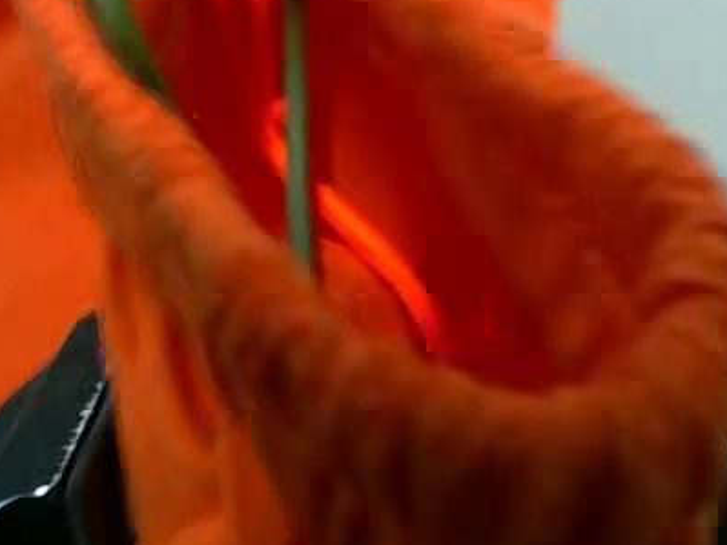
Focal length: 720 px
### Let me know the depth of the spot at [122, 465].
The spot at [122, 465] sits about 6.9 cm away.

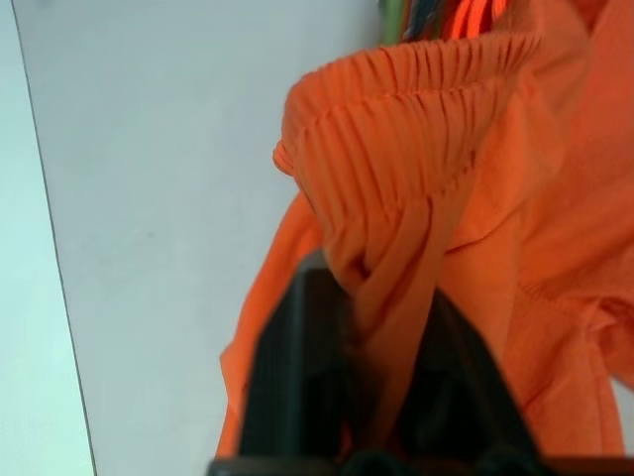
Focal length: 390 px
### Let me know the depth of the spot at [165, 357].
The spot at [165, 357] sits about 22.8 cm away.

